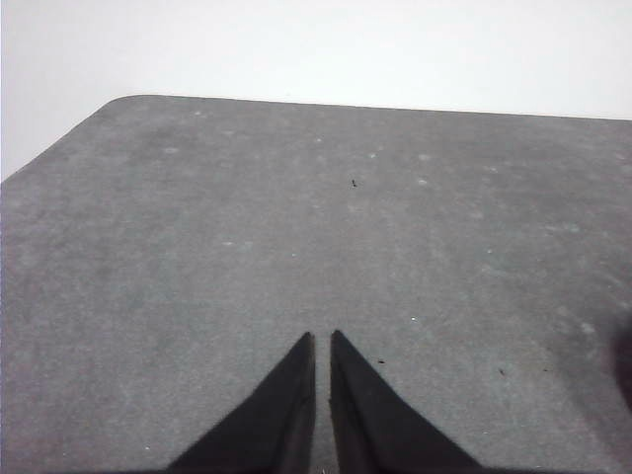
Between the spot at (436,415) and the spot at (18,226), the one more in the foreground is the spot at (436,415).
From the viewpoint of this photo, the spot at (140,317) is 11.6 inches away.
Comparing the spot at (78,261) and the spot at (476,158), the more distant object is the spot at (476,158).
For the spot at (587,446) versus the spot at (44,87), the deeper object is the spot at (44,87).
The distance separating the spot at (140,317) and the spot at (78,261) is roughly 3.5 inches.
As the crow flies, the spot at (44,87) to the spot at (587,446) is 31.1 inches.
